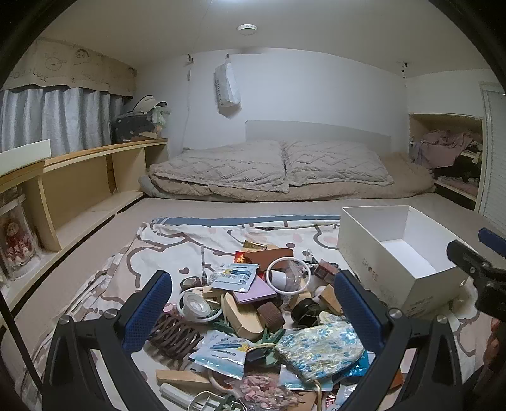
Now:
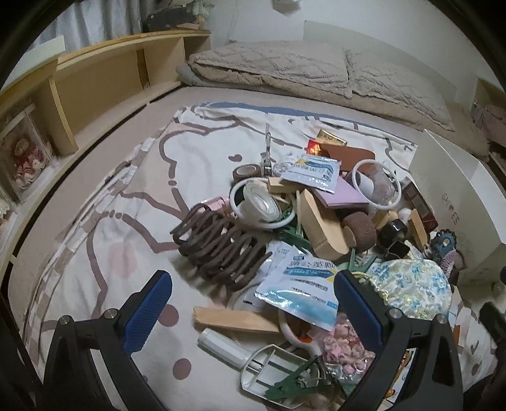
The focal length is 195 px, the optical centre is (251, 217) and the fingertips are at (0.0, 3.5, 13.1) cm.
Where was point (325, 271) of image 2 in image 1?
[237, 344]
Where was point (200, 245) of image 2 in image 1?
[156, 332]
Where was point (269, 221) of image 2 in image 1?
[203, 317]
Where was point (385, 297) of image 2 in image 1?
[288, 356]
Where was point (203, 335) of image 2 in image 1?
[162, 386]
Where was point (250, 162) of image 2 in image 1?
[194, 273]
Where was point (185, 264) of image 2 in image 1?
[150, 347]
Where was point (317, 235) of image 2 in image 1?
[235, 323]
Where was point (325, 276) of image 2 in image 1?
[236, 347]
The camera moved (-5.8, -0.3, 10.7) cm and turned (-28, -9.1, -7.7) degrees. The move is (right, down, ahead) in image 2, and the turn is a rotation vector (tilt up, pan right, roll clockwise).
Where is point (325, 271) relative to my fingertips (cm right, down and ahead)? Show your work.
Same point in image 1: (237, 344)
Lens distortion: too large to triangulate
Estimated depth ≈ 15.5 cm
Right of the camera ≈ 6.4 cm
Down from the camera ≈ 4.7 cm
Offset = (right, down, depth) - fingertips = (6.4, 4.7, 15.5) - (0.0, 3.5, 13.1) = (6.4, 1.2, 2.4) cm
Would closing now pinch that exact spot? no
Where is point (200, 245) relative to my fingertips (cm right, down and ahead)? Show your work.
Same point in image 1: (156, 332)
Lens distortion: too large to triangulate
Estimated depth ≈ 17.4 cm
Right of the camera ≈ -4.7 cm
Down from the camera ≈ 2.6 cm
Offset = (right, down, depth) - fingertips = (-4.7, 2.6, 17.4) - (0.0, 3.5, 13.1) = (-4.7, -0.9, 4.3) cm
Would closing now pinch that exact spot? no
